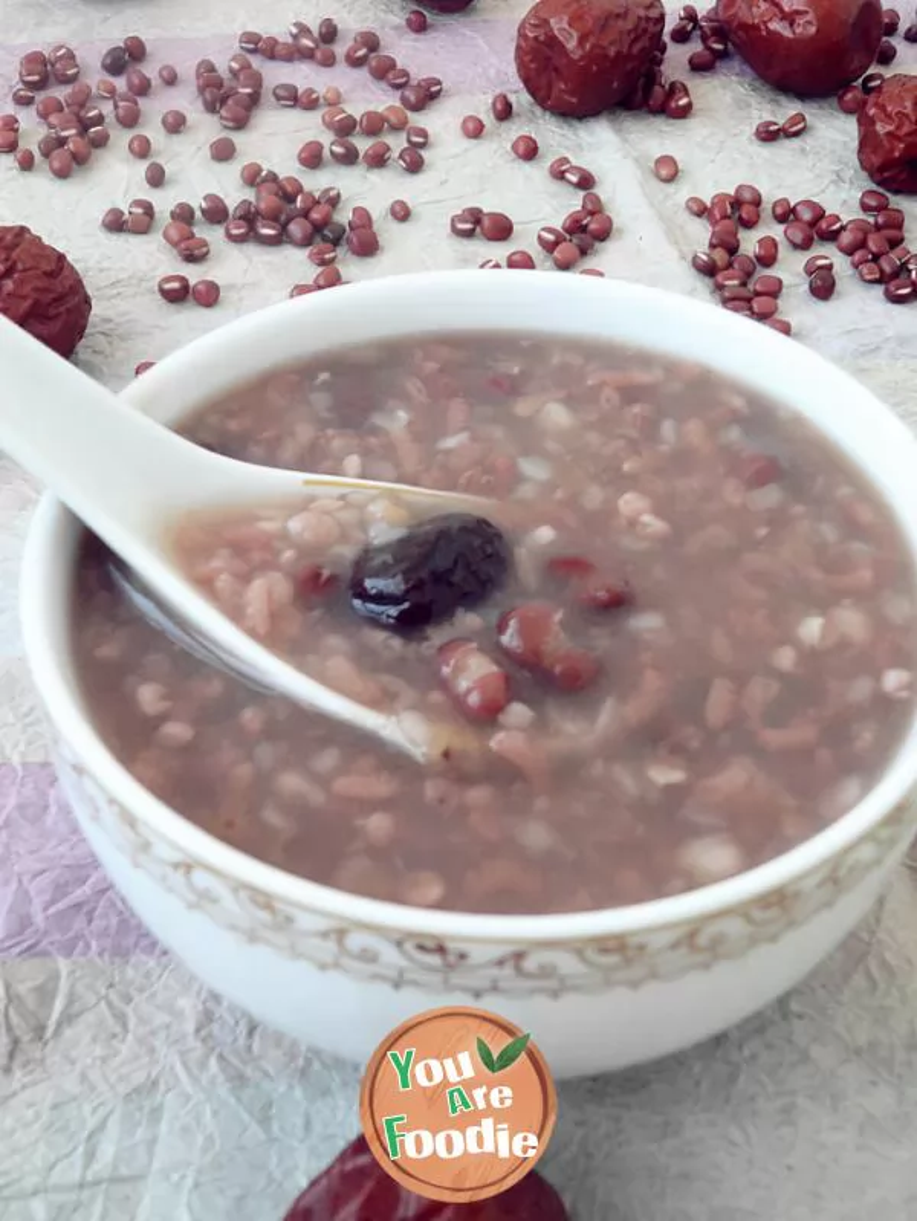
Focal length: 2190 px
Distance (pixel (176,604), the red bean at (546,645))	4 centimetres
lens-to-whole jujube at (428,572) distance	26 centimetres
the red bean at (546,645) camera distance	25 centimetres
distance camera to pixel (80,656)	25 centimetres
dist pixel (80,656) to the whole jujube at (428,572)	4 centimetres
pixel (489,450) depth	28 centimetres
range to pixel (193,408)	29 centimetres
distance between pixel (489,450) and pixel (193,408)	4 centimetres
